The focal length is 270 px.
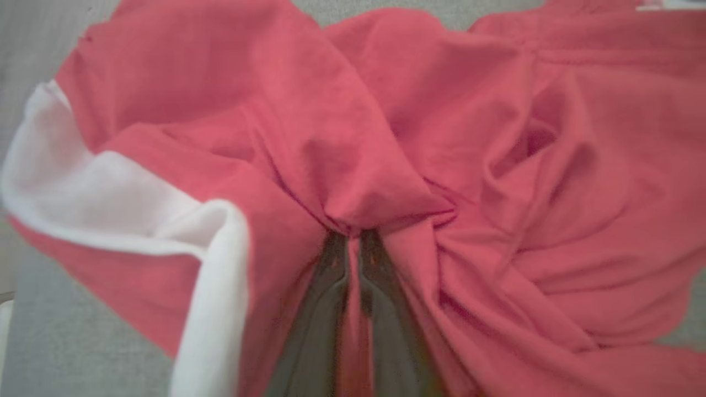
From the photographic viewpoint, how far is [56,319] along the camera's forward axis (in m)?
0.115

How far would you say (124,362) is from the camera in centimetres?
10.3

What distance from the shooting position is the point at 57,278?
0.119 m

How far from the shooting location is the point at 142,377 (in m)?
0.101
